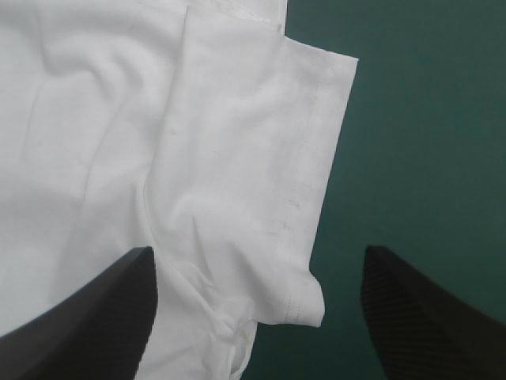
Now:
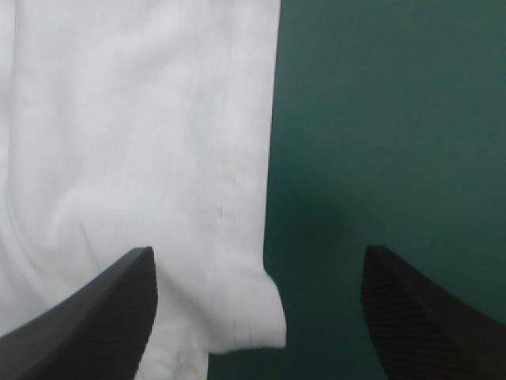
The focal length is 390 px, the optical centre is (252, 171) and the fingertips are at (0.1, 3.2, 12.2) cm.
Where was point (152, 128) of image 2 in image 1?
[247, 161]
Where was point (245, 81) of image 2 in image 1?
[316, 139]
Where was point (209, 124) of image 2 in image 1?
[286, 164]
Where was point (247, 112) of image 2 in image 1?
[315, 159]
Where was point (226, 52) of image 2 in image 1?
[306, 118]
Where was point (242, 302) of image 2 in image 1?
[296, 290]
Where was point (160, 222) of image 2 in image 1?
[243, 225]
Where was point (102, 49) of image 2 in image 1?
[224, 105]
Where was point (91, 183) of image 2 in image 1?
[200, 191]
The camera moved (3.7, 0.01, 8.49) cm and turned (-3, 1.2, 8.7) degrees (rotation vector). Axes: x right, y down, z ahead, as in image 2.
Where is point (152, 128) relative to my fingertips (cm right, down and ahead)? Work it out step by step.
In image 1: (247, 161)
Lens distortion: small
Corrected for the turn = (247, 161) rotated by (3, -1.2, -8.7) degrees = (236, 142)
Parallax in x = 236 - 152 = 84 px
Pixels from centre = 236 - 252 = -16 px
Depth = (focal length × move right - pixels from centre × move ahead) / parallax = (390 × 3.7 - (-16) × 8.49) / 84 = (1443 - (-135.84)) / 84 = 1578.84 / 84 = 18.8 cm
Right of the camera = (x - centre x) × depth / focal length = (152 - 252) × 18.8 / 390 = -4.8 cm
Down from the camera = (y - centre y) × depth / focal length = (128 - 171) × 18.8 / 390 = -2.1 cm
From the fingertips = (right, down, depth) - fingertips = (-4.8, -2.1, 18.8) - (0.1, 3.2, 12.2) = (-4.9, -5.3, 6.6) cm
If I closed now, would that point be between the fingertips? no
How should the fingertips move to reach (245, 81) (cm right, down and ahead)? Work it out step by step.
In image 1: (316, 139)
Lens distortion: small
Corrected for the turn = (316, 139) rotated by (3, -1.2, -8.7) degrees = (301, 110)
Parallax in x = 301 - 245 = 56 px
Pixels from centre = 301 - 252 = 49 px
Depth = (focal length × move right - pixels from centre × move ahead) / parallax = (390 × 3.7 - 49 × 8.49) / 56 = (1443 - 416.01) / 56 = 1026.99 / 56 = 18.3 cm
Right of the camera = (x - centre x) × depth / focal length = (245 - 252) × 18.3 / 390 = -0.3 cm
Down from the camera = (y - centre y) × depth / focal length = (81 - 171) × 18.3 / 390 = -4.2 cm
From the fingertips = (right, down, depth) - fingertips = (-0.3, -4.2, 18.3) - (0.1, 3.2, 12.2) = (-0.4, -7.4, 6.1) cm
If I closed now, would that point be between the fingertips? no
